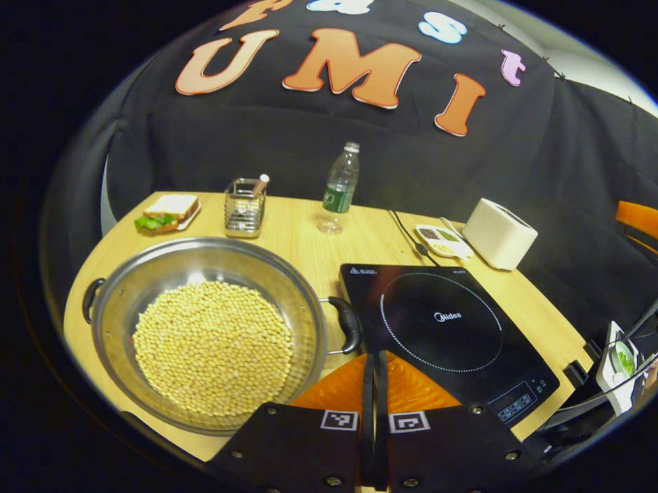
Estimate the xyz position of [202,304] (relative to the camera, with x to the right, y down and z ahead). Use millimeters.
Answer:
(-179, 86, 264)

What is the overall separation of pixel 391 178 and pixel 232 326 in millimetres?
711

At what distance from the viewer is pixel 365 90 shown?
53.0 cm

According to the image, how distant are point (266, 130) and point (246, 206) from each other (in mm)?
376

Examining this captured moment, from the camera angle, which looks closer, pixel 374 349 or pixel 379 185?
pixel 374 349

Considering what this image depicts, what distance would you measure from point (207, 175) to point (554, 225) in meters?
1.477

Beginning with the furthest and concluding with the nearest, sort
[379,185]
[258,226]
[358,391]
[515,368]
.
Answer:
1. [379,185]
2. [258,226]
3. [515,368]
4. [358,391]

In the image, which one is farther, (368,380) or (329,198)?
(329,198)

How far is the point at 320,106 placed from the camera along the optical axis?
56.6 cm

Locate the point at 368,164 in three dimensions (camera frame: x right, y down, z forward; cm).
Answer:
(12.1, -31.7, 70.0)

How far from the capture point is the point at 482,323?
26.5 cm

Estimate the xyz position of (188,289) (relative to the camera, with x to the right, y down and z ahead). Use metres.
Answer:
(-0.214, 0.067, 0.279)

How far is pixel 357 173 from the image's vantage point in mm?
461

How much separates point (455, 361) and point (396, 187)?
0.694 m

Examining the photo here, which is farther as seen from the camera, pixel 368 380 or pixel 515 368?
pixel 515 368

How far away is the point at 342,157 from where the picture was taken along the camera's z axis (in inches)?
17.49

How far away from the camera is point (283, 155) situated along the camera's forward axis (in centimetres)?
66.7

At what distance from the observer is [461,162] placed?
0.685 meters

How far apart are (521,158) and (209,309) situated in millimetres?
1071

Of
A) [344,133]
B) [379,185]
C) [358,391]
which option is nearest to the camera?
[358,391]

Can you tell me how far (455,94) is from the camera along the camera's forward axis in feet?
1.661

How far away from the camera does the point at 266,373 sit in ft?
0.666

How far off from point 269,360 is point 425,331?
0.198 metres
